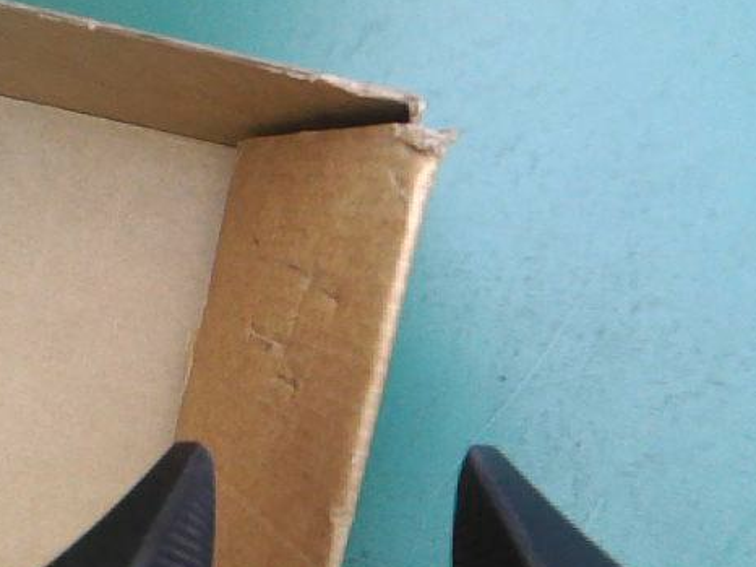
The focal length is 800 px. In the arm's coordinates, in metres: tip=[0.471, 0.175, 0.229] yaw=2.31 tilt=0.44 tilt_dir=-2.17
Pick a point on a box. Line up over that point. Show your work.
Box: at (101, 242)
Spot straight below the gripper: (349, 466)
Error right in the picture: about -0.090 m
Error up in the picture: about 0.057 m
Picture right, in the arm's axes = (cos(yaw), sin(yaw)) = (cos(2.31), sin(2.31)) = (-0.674, 0.739)
Picture up, in the arm's axes = (-sin(yaw), cos(yaw)) = (-0.739, -0.674)
Move = error right * picture right + error up * picture up = -0.090 * (-0.674, 0.739) + 0.057 * (-0.739, -0.674) = (0.019, -0.105) m
New position = tip + move = (0.471, 0.175) + (0.019, -0.105) = (0.490, 0.070) m
Length of the move = sqrt(0.019^2 + (-0.105)^2) = 0.107 m
Lined up before moving (within 0.02 m)? 0.107 >= 0.02, so no
